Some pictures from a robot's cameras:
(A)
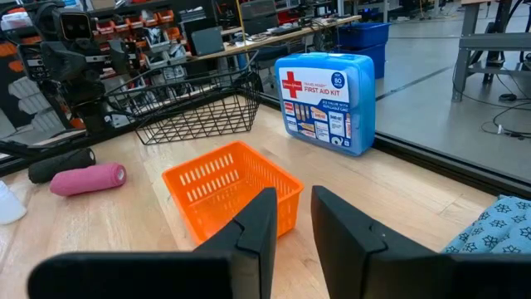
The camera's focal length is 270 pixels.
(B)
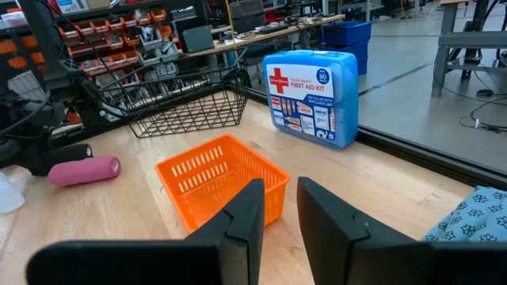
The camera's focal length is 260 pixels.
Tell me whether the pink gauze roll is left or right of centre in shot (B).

left

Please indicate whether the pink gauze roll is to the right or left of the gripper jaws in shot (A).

left

